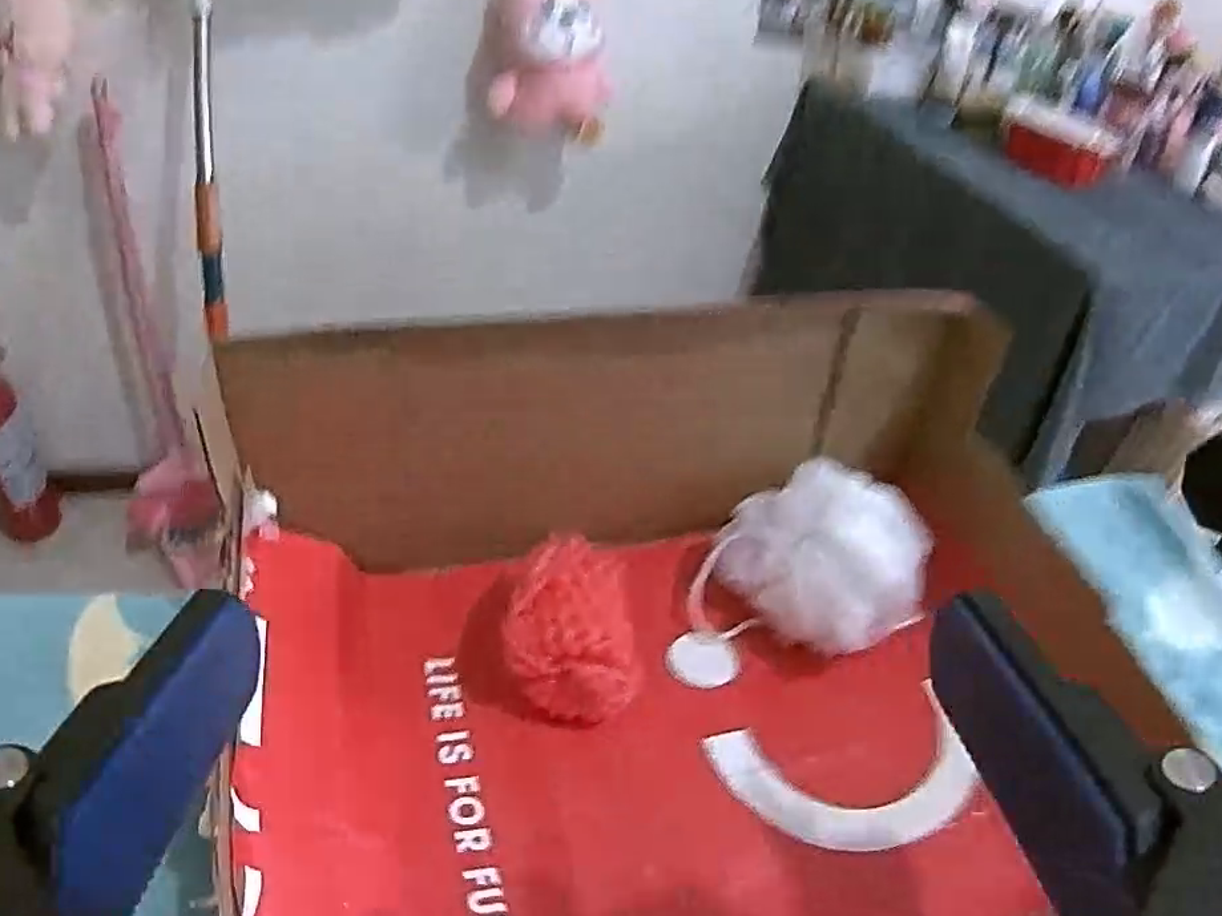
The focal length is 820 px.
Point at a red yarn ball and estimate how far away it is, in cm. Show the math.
Position in the image: (572, 661)
Edges: (502, 644), (630, 620)
Size in pixels = √((630 - 502)² + (644 - 620)²) = 130 px
True size ≈ 5.3 cm
Depth = focal length × true size / size in pixels = 820 × 5.3 / 130 = 33.4 cm
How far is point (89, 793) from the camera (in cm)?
6.1
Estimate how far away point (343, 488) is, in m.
0.35
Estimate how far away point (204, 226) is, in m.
0.96
